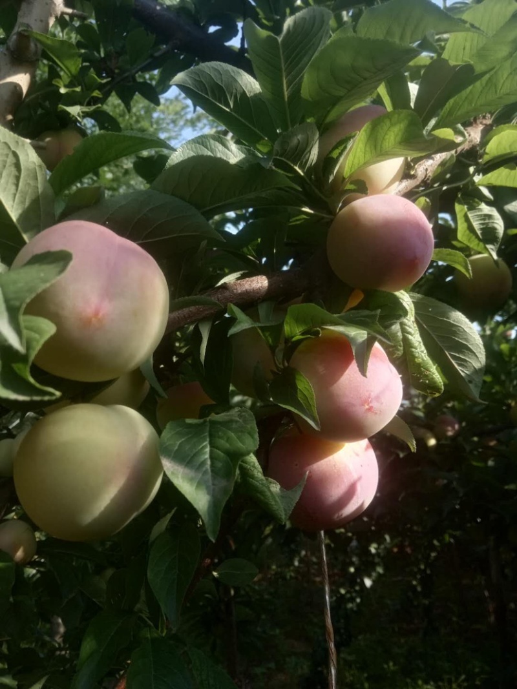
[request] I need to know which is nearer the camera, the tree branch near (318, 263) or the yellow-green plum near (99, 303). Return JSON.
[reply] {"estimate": "yellow-green plum"}
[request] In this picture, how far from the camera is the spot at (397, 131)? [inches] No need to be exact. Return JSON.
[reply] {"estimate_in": 14}
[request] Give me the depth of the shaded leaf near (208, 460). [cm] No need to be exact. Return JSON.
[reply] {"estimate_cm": 29}
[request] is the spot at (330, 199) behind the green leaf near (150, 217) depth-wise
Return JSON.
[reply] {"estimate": true}
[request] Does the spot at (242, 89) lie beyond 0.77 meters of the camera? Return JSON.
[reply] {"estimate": false}
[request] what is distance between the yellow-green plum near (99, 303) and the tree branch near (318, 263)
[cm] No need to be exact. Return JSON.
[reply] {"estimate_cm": 14}
